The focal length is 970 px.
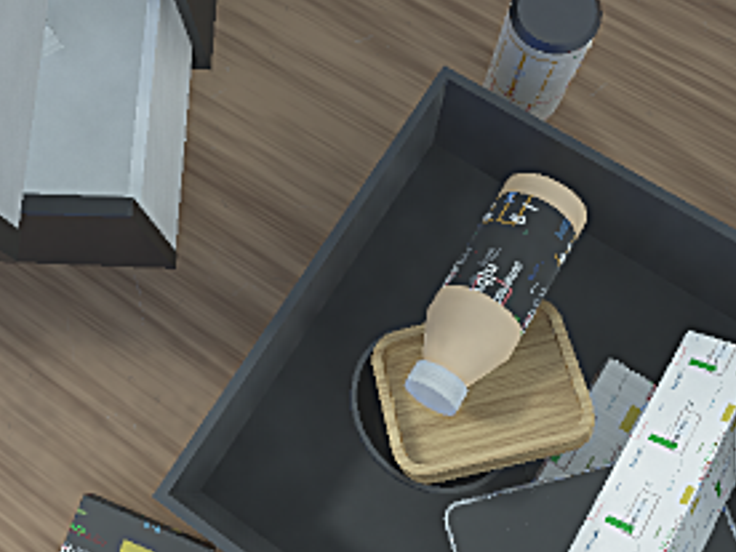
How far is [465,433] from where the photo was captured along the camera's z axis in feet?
1.84

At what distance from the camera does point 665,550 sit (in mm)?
501

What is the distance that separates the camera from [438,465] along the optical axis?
542 mm

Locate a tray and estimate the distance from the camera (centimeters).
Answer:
(494, 409), 56.4 centimeters

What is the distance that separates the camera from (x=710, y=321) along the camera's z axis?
26.47 inches

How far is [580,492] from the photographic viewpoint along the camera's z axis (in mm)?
594

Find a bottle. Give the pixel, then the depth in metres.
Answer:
[494, 289], 0.526 metres

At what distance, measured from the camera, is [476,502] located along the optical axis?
1.990 ft

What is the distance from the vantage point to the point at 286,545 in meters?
0.64
